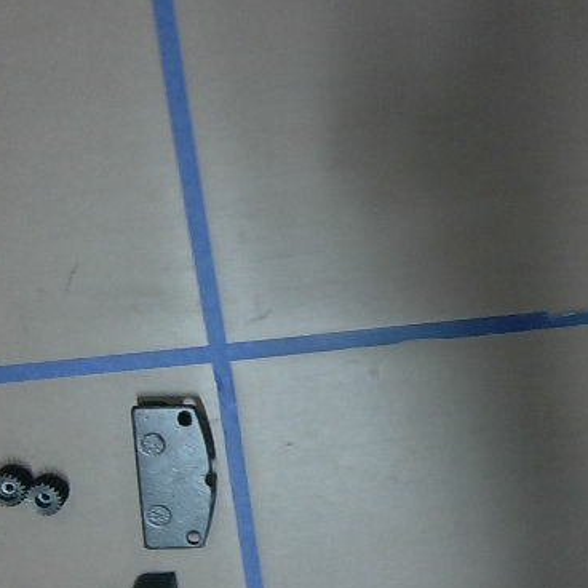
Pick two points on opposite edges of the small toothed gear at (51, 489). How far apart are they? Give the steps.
Actual span ≈ 2.2 cm
Opposite edges: (35, 506), (63, 477)
Span in the image = √((63 − 35)² + (506 − 477)²) = 40 px
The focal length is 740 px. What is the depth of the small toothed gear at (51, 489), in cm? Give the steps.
Depth = focal length × actual span / span in the image = 740 × 2.2 / 40 = 40.7 cm
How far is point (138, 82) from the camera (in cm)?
35.8
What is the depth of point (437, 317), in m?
0.395
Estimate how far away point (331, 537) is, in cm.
43.6
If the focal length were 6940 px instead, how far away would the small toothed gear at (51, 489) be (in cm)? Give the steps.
Depth = focal length × actual span / span in the image = 6940 × 2.2 / 40 = 381.7 cm
